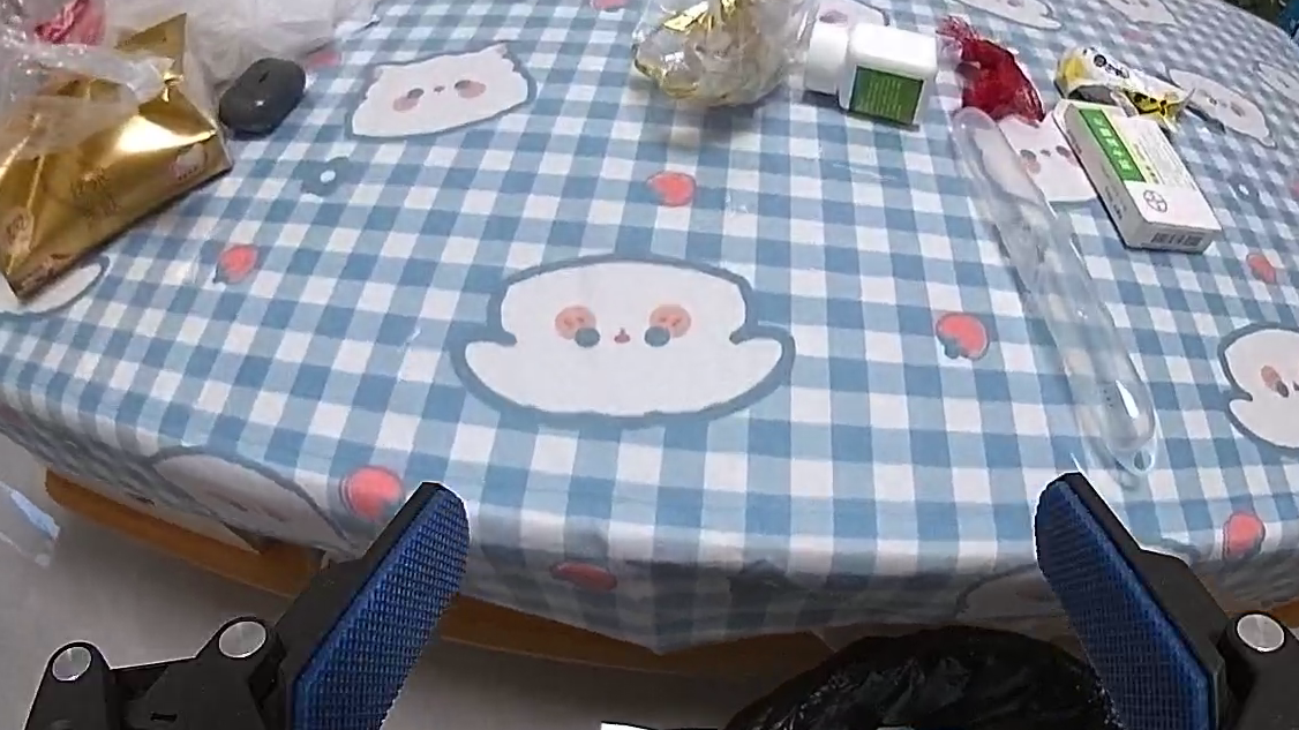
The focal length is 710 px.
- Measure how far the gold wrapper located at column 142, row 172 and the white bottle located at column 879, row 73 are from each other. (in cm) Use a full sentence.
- From the gold wrapper located at column 142, row 172 to the white bottle located at column 879, row 73 it is 38.6 centimeters.
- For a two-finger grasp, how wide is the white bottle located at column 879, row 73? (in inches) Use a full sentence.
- Width-wise, the white bottle located at column 879, row 73 comes in at 2.6 inches.
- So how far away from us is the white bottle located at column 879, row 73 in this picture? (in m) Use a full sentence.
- The white bottle located at column 879, row 73 has a depth from the camera of 0.346 meters.
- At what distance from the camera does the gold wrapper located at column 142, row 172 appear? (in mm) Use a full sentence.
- From the lens, the gold wrapper located at column 142, row 172 is about 257 millimeters away.
